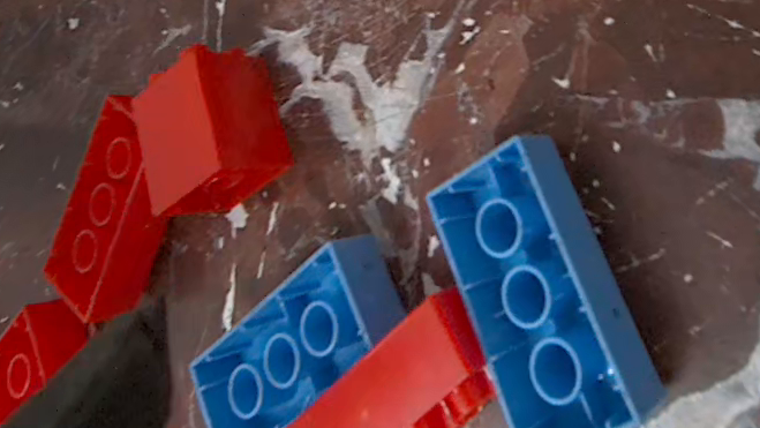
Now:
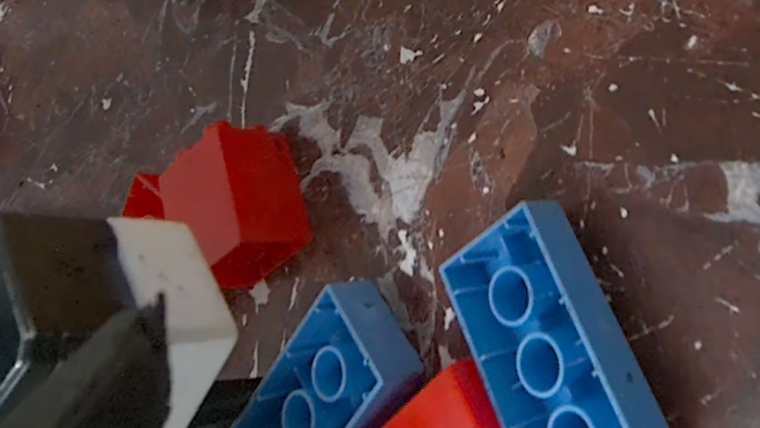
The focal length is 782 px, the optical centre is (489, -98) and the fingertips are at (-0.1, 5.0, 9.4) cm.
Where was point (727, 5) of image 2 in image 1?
out of view
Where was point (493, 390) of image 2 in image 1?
[476, 318]
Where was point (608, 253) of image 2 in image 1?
[599, 185]
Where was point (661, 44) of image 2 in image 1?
out of view
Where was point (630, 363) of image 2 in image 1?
[616, 298]
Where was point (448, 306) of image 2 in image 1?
[432, 234]
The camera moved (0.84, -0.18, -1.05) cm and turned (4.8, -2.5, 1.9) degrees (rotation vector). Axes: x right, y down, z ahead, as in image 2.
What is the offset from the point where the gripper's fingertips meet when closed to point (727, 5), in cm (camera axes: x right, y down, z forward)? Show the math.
In image 1: out of view, so can't triangulate
Depth: about 20.9 cm
Right of the camera: about 6.4 cm
Down from the camera: about 2.6 cm
Offset = (right, down, depth) - fingertips = (6.4, 2.6, 20.9) - (-0.1, 5.0, 9.4) = (6.5, -2.4, 11.5) cm
If I closed now, would that point be between the fingertips? no
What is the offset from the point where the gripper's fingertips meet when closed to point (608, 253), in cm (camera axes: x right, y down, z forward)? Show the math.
In image 1: (599, 185)
Lens distortion: small
With the camera's turn undone = (599, 185) rotated by (-4.8, 2.5, -1.9) degrees = (649, 259)
Parallax in x = 649 - 608 = 41 px
Pixels from centre = 649 - 489 = 160 px
Depth = (focal length * move right - pixels from centre * move ahead) / parallax = (782 * 0.84 - 160 * (-1.05)) / 41 = (656.88 - (-168)) / 41 = 824.88 / 41 = 20.1 cm
Right of the camera: about 3.1 cm
Down from the camera: about 8.4 cm
Offset = (right, down, depth) - fingertips = (3.1, 8.4, 20.1) - (-0.1, 5.0, 9.4) = (3.2, 3.4, 10.7) cm
If I closed now, would that point be between the fingertips? no
